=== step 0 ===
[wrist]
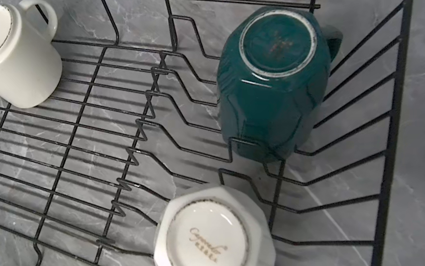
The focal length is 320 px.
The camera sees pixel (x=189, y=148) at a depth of 34.8 cm.
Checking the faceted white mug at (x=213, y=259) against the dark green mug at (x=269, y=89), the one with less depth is the faceted white mug.
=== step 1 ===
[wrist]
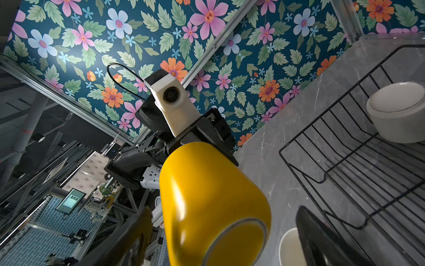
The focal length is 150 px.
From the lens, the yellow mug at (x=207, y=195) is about 9.8 cm away.
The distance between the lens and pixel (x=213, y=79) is 66.3 cm.
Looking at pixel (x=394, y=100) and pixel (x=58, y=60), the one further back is pixel (x=58, y=60).
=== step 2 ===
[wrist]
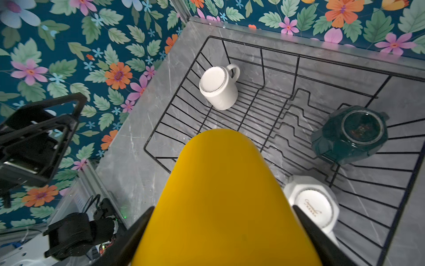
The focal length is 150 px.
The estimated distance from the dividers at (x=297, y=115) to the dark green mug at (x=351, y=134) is 16.9 cm.
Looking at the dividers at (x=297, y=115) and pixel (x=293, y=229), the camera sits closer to pixel (x=293, y=229).
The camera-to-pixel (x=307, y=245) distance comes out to 6.0 cm.
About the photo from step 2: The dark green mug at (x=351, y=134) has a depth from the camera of 20.7 cm.
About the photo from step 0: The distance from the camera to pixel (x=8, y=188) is 35.3 cm.
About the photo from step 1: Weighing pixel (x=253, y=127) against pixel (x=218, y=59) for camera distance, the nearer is pixel (x=218, y=59).
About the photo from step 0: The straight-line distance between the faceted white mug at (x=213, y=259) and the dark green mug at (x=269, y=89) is 10.2 cm.
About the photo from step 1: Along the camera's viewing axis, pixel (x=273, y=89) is 69.3 cm out.
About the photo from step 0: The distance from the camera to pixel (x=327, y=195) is 32.2 cm.
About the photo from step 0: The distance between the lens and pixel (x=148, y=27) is 41.6 cm.
